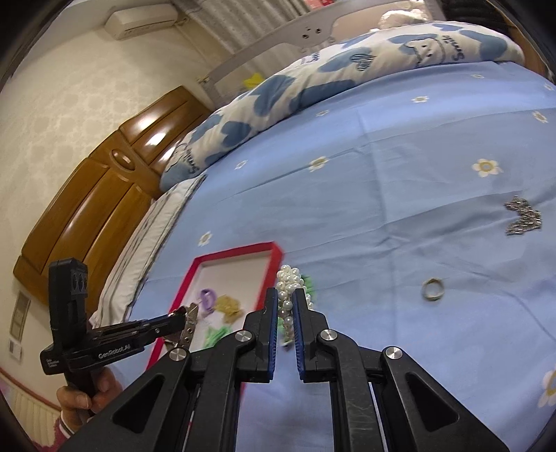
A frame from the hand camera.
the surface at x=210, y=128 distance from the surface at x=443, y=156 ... 96.1 centimetres
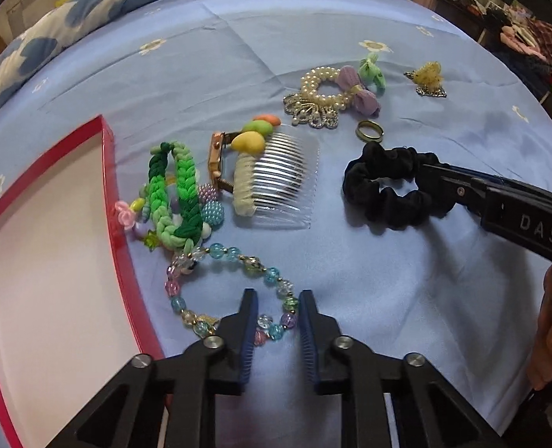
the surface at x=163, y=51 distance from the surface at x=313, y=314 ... 36.3 centimetres
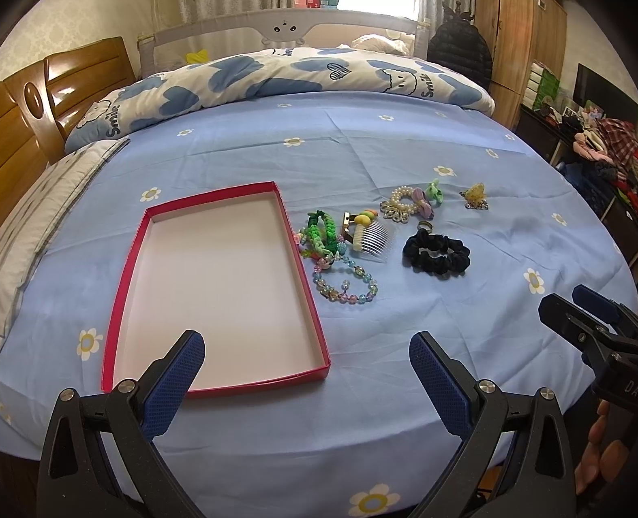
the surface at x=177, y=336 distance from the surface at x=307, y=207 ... 24.7 centimetres
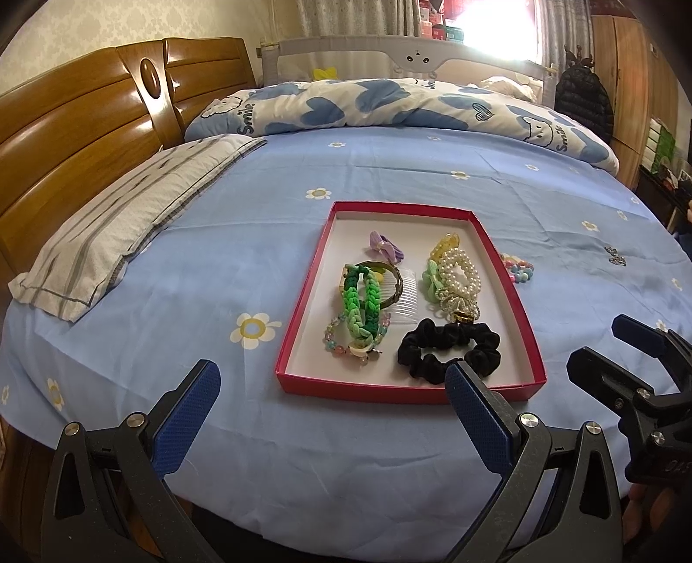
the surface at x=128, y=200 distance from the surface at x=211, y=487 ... 52.5 centimetres
